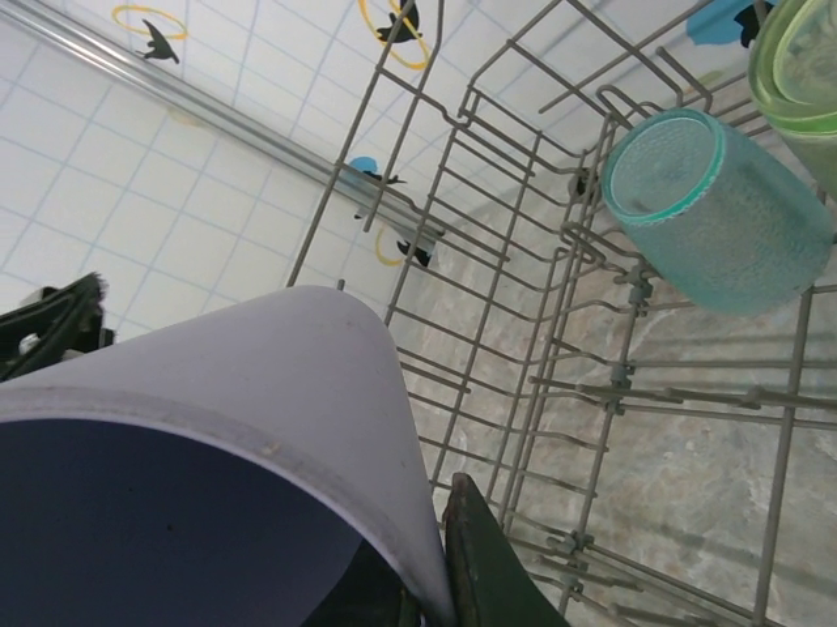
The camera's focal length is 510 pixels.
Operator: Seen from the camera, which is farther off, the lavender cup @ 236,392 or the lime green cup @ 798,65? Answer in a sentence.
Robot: Between the lavender cup @ 236,392 and the lime green cup @ 798,65, the more distant from the lens is the lime green cup.
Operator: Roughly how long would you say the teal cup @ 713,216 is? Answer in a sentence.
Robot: Taking its longest dimension, the teal cup @ 713,216 measures about 11.4 cm.
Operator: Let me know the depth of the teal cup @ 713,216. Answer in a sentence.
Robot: The estimated depth of the teal cup @ 713,216 from the camera is 20.8 cm.
